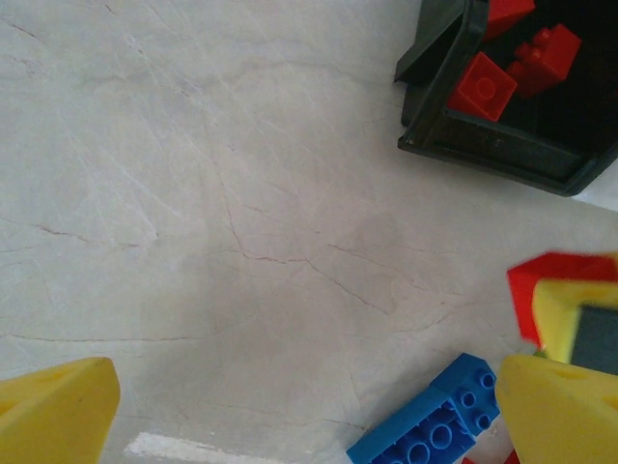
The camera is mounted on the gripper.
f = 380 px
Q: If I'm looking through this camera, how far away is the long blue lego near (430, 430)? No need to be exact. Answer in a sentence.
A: The long blue lego near (430, 430) sits about 203 millimeters away.
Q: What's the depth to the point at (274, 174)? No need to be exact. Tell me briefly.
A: Estimated at 218 millimeters.
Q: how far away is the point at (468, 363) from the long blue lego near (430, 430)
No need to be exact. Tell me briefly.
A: 47 millimeters
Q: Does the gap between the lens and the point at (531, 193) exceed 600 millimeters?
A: Nope.
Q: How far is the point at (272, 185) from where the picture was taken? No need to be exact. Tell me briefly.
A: Close to 218 millimeters.
